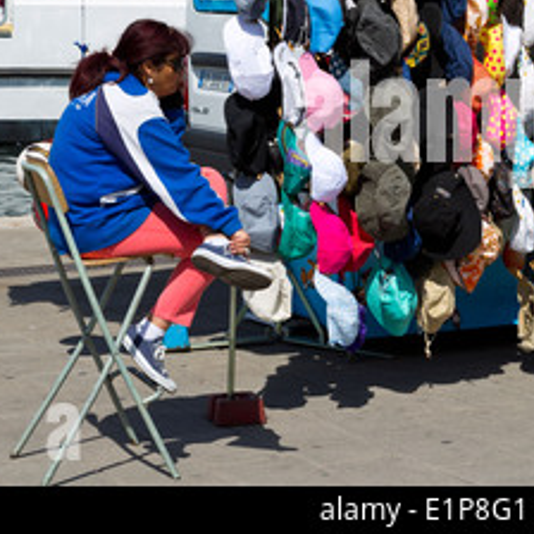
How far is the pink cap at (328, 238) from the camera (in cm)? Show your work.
Endpoints: (319, 203), (329, 275)
True span ≈ 29.3 cm
Span in pixels = √((329 − 319)² + (275 − 203)²) = 73 px
Focal length ≈ 1760 px
Depth = focal length × true span / span in pixels = 1760 × 29.3 / 73 = 706.4 cm
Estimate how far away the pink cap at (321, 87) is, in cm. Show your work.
Endpoints: (309, 52), (317, 133)
True span ≈ 31.7 cm
Span in pixels = √((317 − 309)² + (133 − 52)²) = 81 px
Depth = focal length × true span / span in pixels = 1760 × 31.7 / 81 = 688.8 cm
